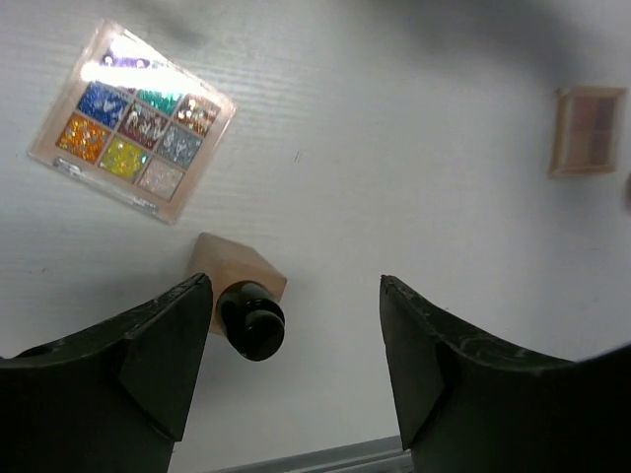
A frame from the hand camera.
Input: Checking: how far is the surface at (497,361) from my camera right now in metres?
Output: about 0.067 m
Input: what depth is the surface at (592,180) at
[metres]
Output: about 0.328 m
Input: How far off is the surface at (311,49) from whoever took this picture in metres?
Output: about 0.217 m
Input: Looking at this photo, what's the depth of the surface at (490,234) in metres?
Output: about 0.296 m
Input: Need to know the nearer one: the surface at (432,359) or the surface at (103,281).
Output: the surface at (432,359)
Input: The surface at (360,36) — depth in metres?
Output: about 0.226 m
